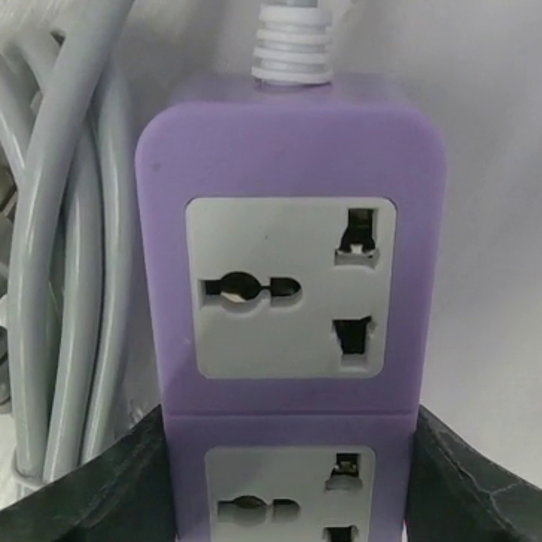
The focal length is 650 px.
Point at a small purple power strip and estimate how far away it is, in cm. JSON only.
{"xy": [246, 140], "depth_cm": 9.4}
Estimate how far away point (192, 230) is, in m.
0.100
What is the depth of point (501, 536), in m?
0.075
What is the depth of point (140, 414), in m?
0.170
